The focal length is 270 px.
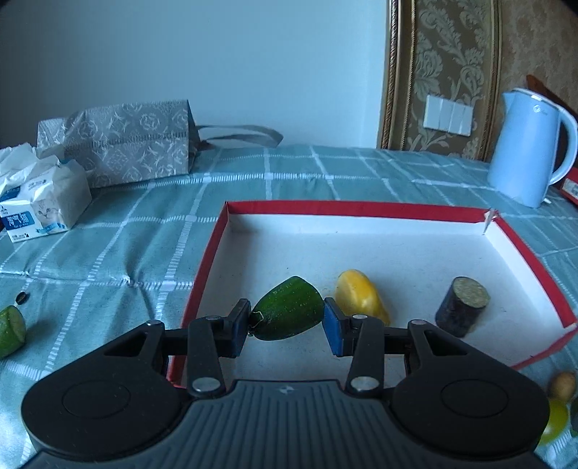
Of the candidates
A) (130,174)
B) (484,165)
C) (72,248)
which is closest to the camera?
(72,248)

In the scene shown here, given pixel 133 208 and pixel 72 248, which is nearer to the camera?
pixel 72 248

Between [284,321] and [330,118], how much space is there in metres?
0.606

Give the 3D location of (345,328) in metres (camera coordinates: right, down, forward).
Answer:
(0.023, 0.034, 0.100)

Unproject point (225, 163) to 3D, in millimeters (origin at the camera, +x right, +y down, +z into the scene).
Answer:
(-99, -126, 427)

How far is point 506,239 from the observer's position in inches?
9.22

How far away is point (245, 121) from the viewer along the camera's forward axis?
0.607 meters

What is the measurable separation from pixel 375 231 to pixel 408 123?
481 millimetres

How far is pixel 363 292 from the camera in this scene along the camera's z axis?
0.525 ft

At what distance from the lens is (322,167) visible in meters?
0.429

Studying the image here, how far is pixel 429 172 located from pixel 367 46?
0.354 metres

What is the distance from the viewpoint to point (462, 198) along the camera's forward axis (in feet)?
1.207

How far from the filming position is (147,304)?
189 mm

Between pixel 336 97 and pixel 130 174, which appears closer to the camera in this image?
pixel 130 174

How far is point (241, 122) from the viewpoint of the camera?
0.606 metres

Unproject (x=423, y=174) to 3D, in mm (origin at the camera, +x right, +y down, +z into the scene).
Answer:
(251, -120, 438)

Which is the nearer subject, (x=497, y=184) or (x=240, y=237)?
(x=240, y=237)

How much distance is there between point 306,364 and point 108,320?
0.496ft

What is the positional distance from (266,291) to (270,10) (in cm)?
62.0

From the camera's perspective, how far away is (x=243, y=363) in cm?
15.4

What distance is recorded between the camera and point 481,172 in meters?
0.498

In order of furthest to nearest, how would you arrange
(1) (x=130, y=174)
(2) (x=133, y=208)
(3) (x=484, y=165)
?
(3) (x=484, y=165) → (1) (x=130, y=174) → (2) (x=133, y=208)

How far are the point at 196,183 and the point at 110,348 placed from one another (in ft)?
1.085
